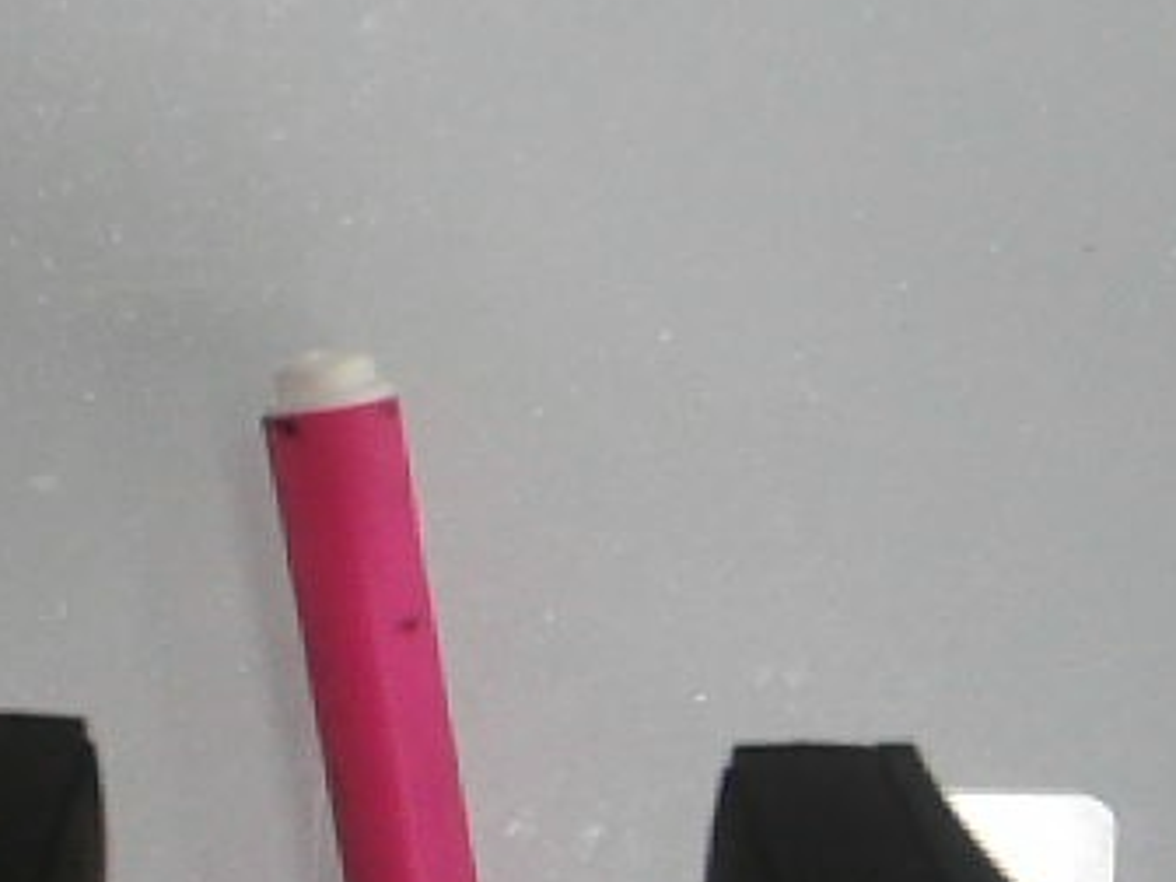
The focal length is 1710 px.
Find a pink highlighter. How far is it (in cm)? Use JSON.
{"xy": [334, 425], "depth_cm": 18.9}
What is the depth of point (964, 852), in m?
0.101
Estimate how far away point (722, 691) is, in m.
0.209
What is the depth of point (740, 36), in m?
0.205
